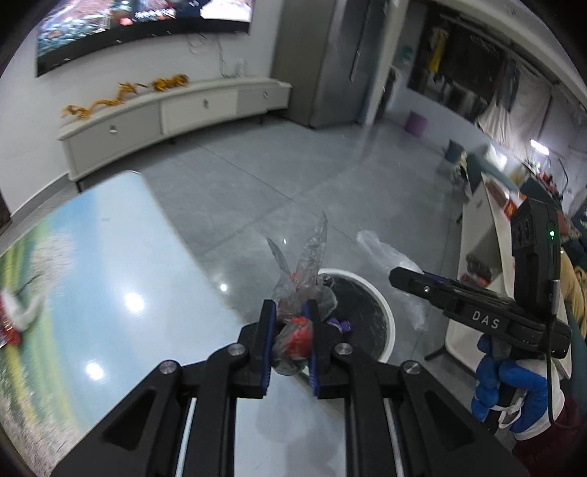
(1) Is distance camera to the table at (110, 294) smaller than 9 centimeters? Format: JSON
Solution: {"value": false}
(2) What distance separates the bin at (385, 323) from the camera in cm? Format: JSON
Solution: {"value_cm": 42.3}
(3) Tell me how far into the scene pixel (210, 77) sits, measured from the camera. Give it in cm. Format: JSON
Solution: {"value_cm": 129.0}
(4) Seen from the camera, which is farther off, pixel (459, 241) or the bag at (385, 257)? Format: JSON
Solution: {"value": "pixel (459, 241)"}
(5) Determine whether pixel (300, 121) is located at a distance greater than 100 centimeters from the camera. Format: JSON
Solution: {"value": true}
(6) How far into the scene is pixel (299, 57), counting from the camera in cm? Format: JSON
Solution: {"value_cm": 141.2}
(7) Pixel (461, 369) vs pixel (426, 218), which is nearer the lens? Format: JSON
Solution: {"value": "pixel (461, 369)"}
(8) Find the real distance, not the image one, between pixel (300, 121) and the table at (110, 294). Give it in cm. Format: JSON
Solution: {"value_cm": 205.0}
